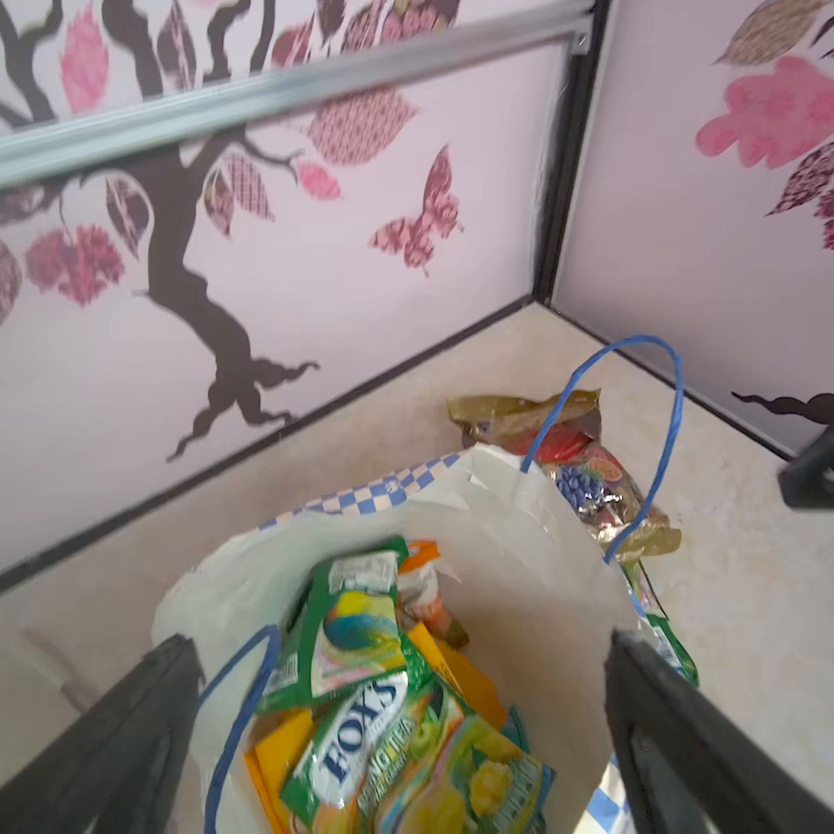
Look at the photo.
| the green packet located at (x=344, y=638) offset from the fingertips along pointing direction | 177 millimeters |
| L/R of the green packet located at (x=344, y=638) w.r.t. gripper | left |
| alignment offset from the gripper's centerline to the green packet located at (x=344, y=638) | 38 millimeters to the left, then 224 millimeters down |
